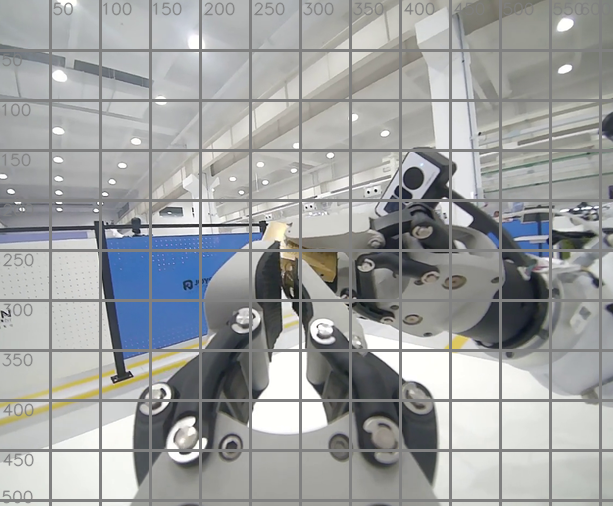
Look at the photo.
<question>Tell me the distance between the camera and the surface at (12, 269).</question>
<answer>I'd say 139 centimeters.</answer>
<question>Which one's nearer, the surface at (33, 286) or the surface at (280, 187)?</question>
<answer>The surface at (33, 286) is nearer the lens.</answer>
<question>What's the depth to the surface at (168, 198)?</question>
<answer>Close to 738 centimeters.</answer>
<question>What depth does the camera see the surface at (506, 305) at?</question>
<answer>I'd say 15 centimeters.</answer>
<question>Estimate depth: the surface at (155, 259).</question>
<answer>I'd say 201 centimeters.</answer>
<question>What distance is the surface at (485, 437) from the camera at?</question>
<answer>32 centimeters or so.</answer>
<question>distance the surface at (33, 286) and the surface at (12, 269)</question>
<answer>Around 16 centimeters, point to point.</answer>
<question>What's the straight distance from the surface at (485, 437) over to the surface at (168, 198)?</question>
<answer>Roughly 845 centimeters in a straight line.</answer>
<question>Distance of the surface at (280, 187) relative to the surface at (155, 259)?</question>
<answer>That's roughly 560 centimeters.</answer>
